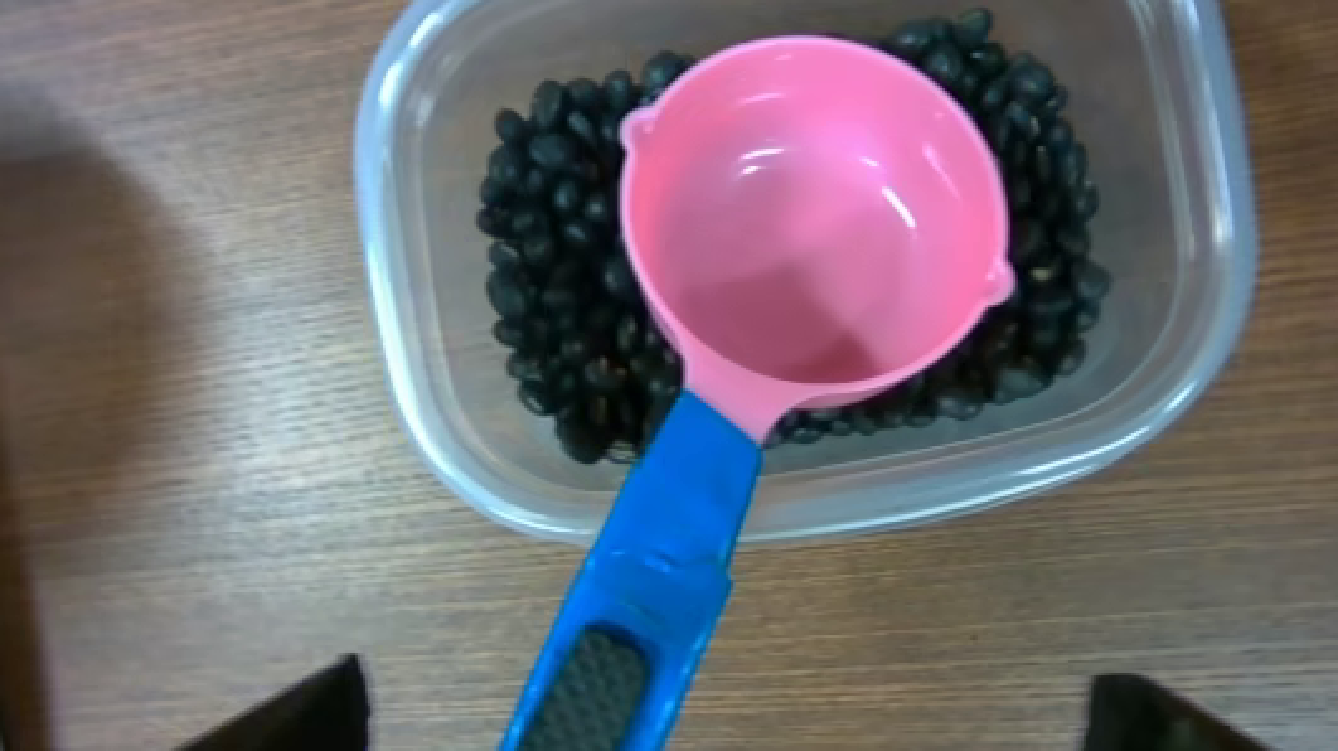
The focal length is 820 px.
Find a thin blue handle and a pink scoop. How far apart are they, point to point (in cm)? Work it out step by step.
Thin blue handle: at (648, 593), depth ~ 13.6 cm
Pink scoop: at (815, 220), depth ~ 17.4 cm
Gap across the image ~ 7.8 cm
Depth gap = 17.4 - 13.6 = 3.8 cm
Total distance = sqrt(gap across the image**2 + depth gap**2) = sqrt(7.8**2 + 3.8**2) = 8.7 cm
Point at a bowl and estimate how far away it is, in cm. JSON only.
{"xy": [520, 21], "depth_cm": 16.1}
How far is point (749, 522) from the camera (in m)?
0.15
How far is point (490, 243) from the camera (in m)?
0.18
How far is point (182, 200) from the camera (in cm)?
23.7
